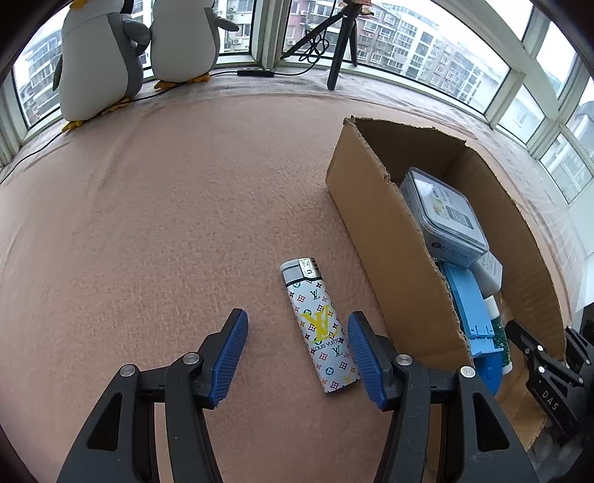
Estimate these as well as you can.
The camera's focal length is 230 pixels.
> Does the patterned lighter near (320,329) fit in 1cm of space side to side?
No
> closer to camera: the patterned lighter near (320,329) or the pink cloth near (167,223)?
patterned lighter
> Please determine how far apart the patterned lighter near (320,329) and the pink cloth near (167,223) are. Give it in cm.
13.1
